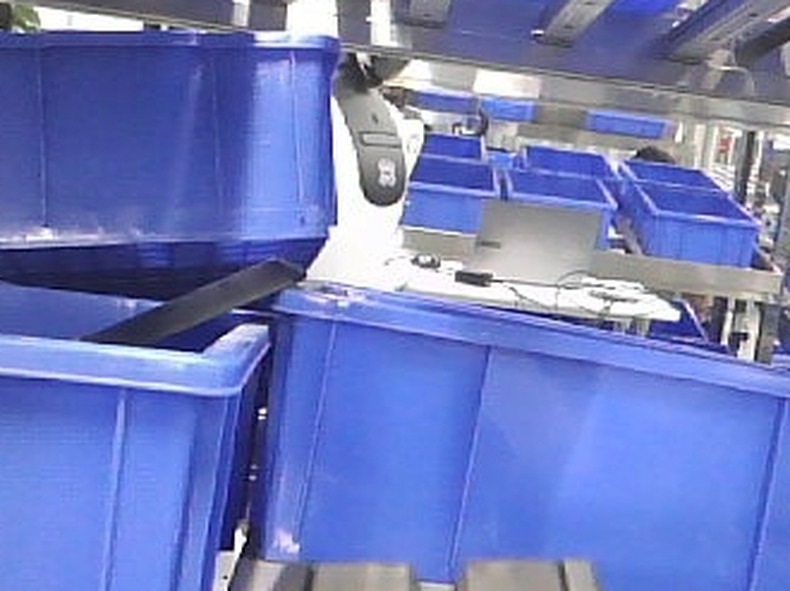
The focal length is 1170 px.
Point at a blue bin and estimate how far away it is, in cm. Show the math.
Position in the image: (73, 151)
Edges: (116, 32), (116, 271)
Size in the image = 271 - 32 = 239 px
Real size ≈ 19.4 cm
Depth = focal length * real size / size in the image = 1170 * 19.4 / 239 = 95.0 cm
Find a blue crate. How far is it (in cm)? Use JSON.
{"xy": [551, 439], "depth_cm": 75.2}
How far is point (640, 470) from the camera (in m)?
0.756
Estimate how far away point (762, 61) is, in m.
1.296
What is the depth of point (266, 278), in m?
0.739
